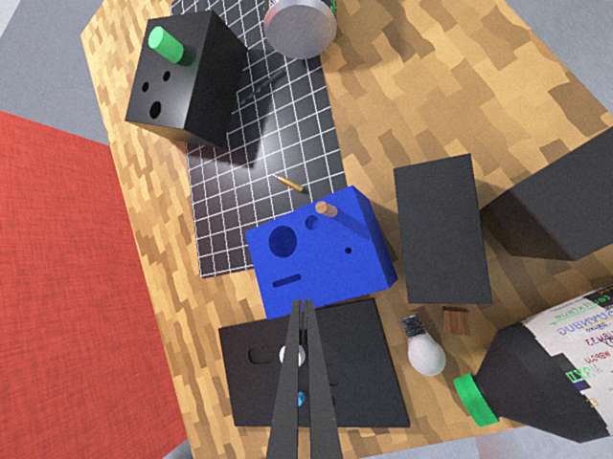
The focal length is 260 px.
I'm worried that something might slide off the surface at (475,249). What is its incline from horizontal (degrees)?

Approximately 0 deg.

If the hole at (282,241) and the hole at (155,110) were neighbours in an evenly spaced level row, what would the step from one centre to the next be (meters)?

Approximately 0.244 meters.

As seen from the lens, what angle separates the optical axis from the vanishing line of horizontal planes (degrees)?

Approximately 65 deg.

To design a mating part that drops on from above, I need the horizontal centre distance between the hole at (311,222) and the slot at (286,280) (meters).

Approximately 0.054 meters.

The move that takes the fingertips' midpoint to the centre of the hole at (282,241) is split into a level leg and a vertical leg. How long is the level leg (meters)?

Approximately 0.061 meters.

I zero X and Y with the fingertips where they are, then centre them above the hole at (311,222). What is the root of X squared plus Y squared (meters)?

Approximately 0.058 meters.

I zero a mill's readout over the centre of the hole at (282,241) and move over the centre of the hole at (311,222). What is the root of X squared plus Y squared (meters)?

Approximately 0.032 meters.

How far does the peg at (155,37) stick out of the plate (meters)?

Approximately 0.026 meters.

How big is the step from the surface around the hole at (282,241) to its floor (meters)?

Approximately 0.020 meters.

